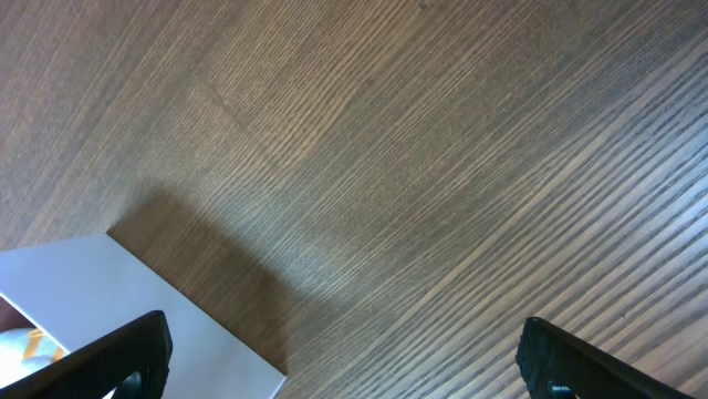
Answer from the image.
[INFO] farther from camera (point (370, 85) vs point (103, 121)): Point (103, 121).
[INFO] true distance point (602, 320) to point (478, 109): 5.6 in.
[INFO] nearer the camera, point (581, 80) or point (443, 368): Point (581, 80).
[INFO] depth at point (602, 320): 8.1 in.
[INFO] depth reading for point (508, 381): 8.7 in.
